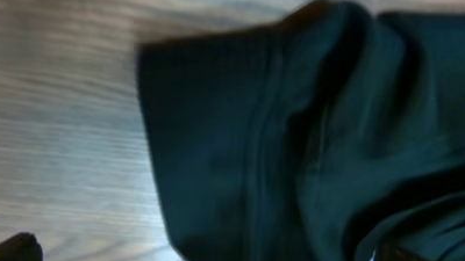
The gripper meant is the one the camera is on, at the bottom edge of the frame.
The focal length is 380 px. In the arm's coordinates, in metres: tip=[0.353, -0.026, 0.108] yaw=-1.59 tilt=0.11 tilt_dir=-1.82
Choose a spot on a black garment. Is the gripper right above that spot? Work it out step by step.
Black garment: pixel (353, 131)
Where the gripper would land: (185, 90)
Offset right in the picture ≈ 0.086 m
Offset up in the picture ≈ -0.020 m
Picture right, in the arm's axes = (cos(yaw), sin(yaw)) = (cos(-1.59), sin(-1.59)) = (-0.019, -1.000)
Picture up, in the arm's axes = (-sin(yaw), cos(yaw)) = (1.000, -0.019)
Move = offset right × picture right + offset up × picture up = 0.086 × (-0.019, -1.000) + (-0.020) × (1.000, -0.019) = (-0.022, -0.086) m
Goal = tip + move = (0.353, -0.026) + (-0.022, -0.086) = (0.331, -0.112) m
Distance to move = √((-0.022)² + (-0.086)²) = 0.089 m
Lined up (within 0.02 m)? 0.089 ≥ 0.02, so no
